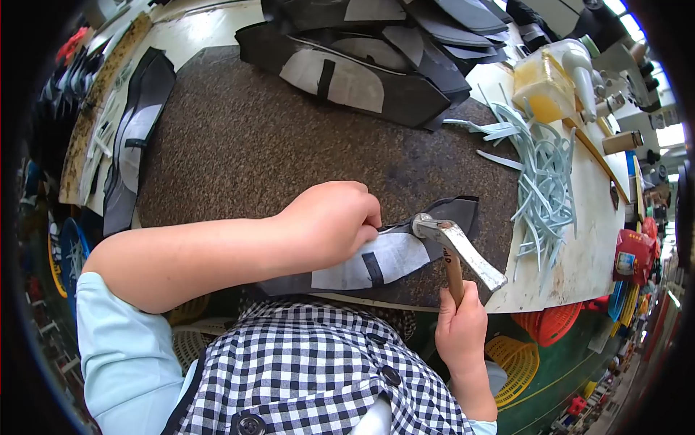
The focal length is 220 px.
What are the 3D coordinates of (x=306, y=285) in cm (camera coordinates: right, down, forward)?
(-6.1, 8.5, 26.6)

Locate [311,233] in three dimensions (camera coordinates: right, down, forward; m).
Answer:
(-0.032, 0.012, 0.165)

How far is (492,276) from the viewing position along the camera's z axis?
0.508ft

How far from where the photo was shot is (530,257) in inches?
13.33

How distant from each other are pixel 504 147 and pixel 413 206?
0.211 meters

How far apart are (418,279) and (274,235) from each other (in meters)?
0.210

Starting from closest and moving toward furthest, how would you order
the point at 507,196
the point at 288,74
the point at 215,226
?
1. the point at 215,226
2. the point at 288,74
3. the point at 507,196

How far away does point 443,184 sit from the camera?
0.291m

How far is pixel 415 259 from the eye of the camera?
0.912 ft

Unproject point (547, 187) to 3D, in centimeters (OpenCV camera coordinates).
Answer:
(36.1, -5.7, 29.6)

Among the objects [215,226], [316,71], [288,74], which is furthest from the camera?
[288,74]

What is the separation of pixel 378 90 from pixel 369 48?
0.061 meters

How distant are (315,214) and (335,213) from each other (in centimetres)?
1.6

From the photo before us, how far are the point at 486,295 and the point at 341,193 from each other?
11.72 inches

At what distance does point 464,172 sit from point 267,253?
0.930 feet

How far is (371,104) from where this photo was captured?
10.45 inches

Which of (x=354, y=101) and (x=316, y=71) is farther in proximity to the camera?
(x=354, y=101)

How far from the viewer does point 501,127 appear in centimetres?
29.6

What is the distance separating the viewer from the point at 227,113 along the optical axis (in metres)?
0.256

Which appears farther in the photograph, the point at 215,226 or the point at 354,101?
the point at 354,101

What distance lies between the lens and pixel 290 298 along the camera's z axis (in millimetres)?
297

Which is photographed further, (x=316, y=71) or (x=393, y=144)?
(x=393, y=144)

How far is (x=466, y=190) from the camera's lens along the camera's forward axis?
11.70 inches
